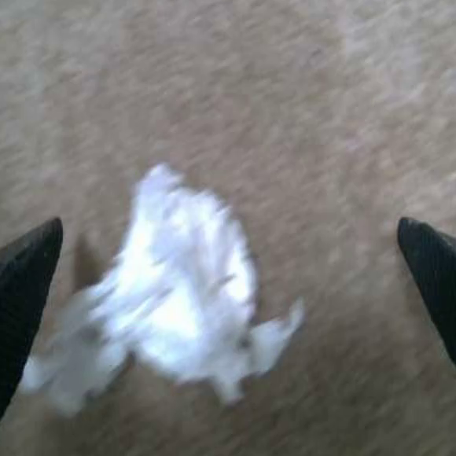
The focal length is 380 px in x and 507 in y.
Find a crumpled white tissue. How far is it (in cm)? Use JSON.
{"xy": [171, 296], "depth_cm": 12.8}
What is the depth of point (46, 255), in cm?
10.8
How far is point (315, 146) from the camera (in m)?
0.136
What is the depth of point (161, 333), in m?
0.126
